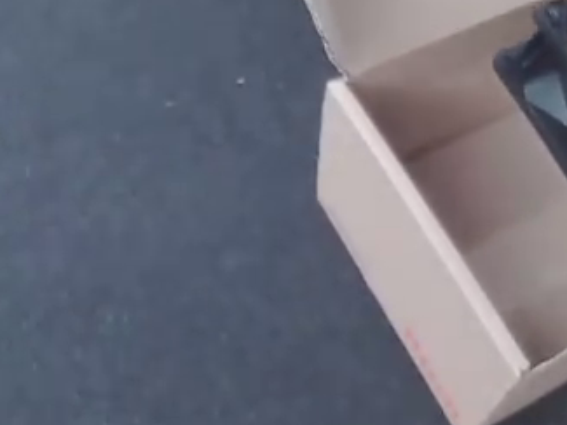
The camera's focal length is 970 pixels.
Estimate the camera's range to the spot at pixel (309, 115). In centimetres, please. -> I'd say 44.2 centimetres.
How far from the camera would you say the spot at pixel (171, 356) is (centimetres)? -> It's 38.7 centimetres away.
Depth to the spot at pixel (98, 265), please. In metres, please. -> I'd say 0.404 metres.
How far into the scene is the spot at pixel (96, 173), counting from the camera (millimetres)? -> About 424 millimetres from the camera.
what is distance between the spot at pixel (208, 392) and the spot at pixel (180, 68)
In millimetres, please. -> Roughly 158 millimetres.
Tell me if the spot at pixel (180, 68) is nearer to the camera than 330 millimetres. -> no
